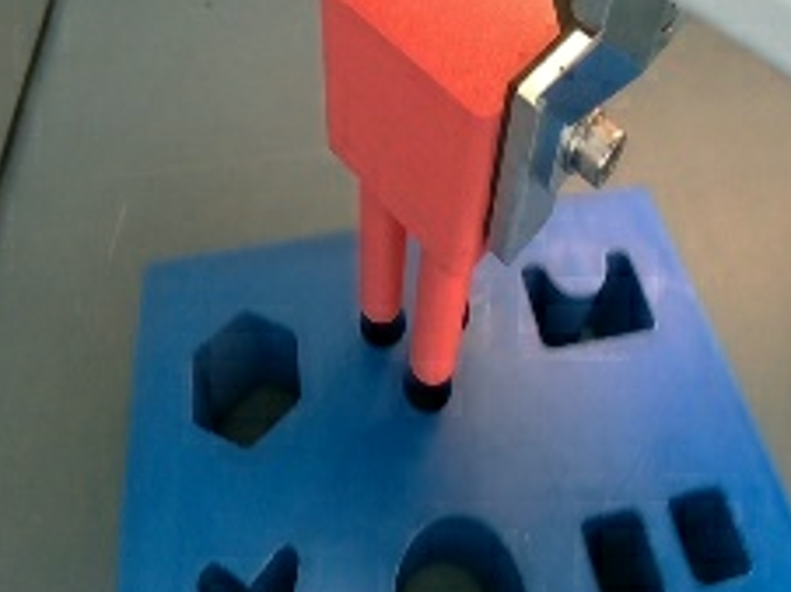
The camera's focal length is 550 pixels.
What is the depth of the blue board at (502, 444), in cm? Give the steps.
Physical size ≈ 23.1 cm
Edge pixels: (131, 444), (761, 444)
Size in pixels = 761 - 131 = 630 px
Distance = focal length · physical size / size in pixels = 550 · 23.1 / 630 = 20.2 cm
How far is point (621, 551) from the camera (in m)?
0.20
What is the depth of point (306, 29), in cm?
38.2
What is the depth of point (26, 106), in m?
0.34
